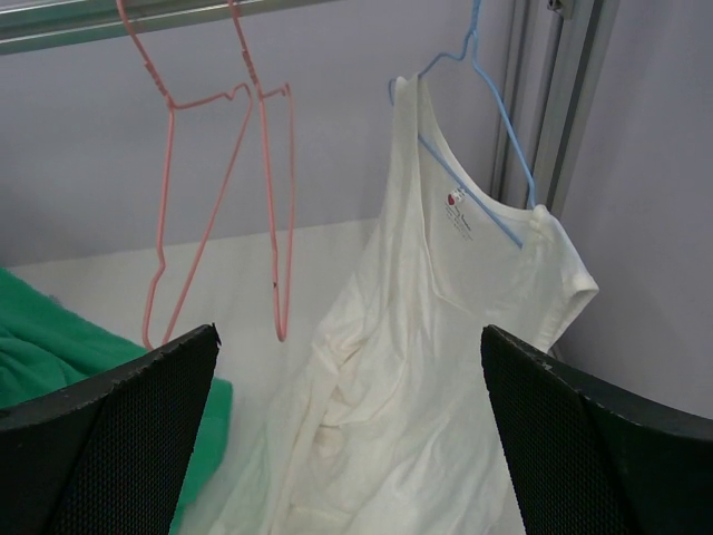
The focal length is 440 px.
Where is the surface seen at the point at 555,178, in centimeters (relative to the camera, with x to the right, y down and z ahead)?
(21.8, -10.1, 47.6)

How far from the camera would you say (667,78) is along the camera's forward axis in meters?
0.383

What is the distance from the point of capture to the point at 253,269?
0.847 meters

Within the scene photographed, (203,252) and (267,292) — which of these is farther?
(203,252)

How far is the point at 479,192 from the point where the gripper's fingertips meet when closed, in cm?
32.1

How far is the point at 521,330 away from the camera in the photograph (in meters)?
0.351

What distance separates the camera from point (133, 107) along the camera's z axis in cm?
71.7

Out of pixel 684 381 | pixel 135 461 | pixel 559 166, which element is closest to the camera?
pixel 135 461

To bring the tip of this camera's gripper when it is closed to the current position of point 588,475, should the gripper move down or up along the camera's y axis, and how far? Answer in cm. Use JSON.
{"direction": "down", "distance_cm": 1.9}

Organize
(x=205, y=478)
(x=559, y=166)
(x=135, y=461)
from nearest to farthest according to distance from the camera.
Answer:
(x=135, y=461), (x=559, y=166), (x=205, y=478)

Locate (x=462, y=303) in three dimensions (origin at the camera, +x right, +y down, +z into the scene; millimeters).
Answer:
(122, 37, 499)

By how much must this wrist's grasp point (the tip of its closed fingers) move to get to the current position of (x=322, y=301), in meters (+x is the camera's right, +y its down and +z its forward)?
(-0.056, 0.033, 0.620)

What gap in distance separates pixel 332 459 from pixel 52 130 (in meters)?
0.706

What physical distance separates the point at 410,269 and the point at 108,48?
562mm

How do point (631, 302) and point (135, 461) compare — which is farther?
point (631, 302)

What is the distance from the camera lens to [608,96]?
457 mm

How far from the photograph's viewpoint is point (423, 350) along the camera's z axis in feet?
1.827

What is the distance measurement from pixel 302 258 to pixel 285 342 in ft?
0.660

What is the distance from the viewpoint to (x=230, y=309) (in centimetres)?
78.1

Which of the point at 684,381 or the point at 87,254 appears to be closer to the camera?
the point at 684,381

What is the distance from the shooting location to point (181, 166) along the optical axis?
80.1 centimetres

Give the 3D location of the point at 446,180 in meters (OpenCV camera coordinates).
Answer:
(0.100, -0.102, 0.488)

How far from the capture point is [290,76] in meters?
0.703

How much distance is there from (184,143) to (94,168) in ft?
0.592

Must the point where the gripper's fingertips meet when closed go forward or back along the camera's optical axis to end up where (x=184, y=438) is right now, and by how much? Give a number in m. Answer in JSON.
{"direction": "back", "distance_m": 0.027}

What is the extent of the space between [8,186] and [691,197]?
1035 millimetres

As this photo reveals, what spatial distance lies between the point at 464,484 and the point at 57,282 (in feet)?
2.867
